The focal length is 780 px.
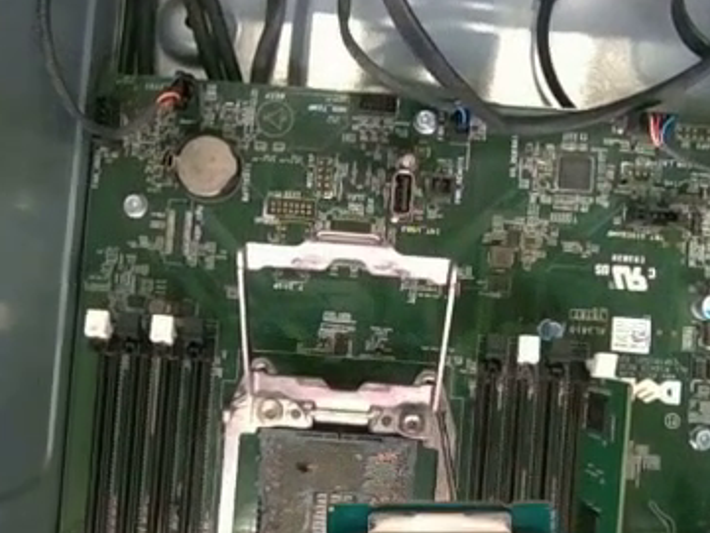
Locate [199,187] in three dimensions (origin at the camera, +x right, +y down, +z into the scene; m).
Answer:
(-0.050, -0.026, 0.259)

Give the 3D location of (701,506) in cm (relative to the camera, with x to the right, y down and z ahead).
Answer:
(11.6, 8.0, 25.2)

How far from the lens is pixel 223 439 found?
0.845ft

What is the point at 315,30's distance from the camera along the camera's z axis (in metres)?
0.283

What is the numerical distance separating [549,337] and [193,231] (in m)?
0.122

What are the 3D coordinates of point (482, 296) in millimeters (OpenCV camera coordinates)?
(43, 10, 259)

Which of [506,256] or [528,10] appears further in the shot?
[528,10]

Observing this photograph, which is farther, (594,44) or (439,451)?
(594,44)

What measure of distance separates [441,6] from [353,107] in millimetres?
53

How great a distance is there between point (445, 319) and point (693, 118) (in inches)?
4.33

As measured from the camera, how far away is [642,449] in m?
0.254

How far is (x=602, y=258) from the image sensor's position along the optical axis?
259 millimetres

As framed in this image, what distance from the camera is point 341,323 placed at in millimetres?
260

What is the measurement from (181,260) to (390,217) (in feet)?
0.233

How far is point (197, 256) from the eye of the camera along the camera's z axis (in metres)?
0.263

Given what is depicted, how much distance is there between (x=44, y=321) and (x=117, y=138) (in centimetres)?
6.1

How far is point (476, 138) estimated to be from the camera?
26.3 cm

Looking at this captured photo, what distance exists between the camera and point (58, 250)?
0.253 m

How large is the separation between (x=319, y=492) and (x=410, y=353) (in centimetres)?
5.4

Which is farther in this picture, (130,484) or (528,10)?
(528,10)

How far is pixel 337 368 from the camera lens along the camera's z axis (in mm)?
259
